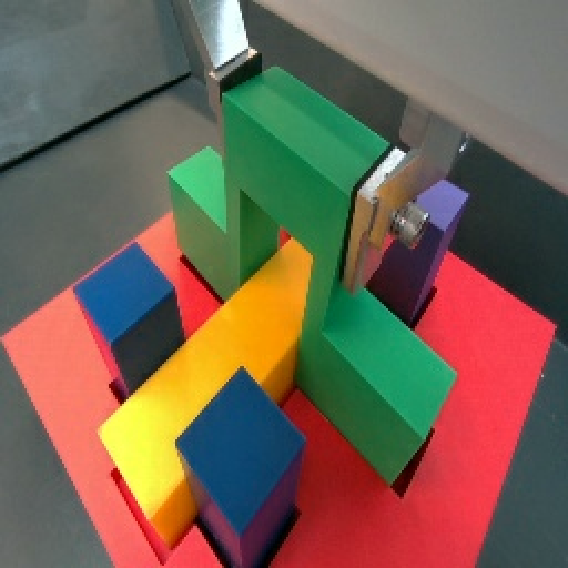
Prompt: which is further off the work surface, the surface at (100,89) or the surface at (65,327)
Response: the surface at (65,327)

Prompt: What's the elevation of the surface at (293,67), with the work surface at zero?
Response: 5.7 cm

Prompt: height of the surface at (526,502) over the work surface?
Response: 0.0 cm

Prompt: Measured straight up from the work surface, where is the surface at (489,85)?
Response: 19.0 cm

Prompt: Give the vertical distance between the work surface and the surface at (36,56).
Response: 5.1 cm

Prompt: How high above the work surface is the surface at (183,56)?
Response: 1.8 cm

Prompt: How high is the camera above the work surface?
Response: 21.7 cm

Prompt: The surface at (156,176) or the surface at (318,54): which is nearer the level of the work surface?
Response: the surface at (156,176)

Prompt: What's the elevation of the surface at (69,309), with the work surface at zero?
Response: 5.4 cm

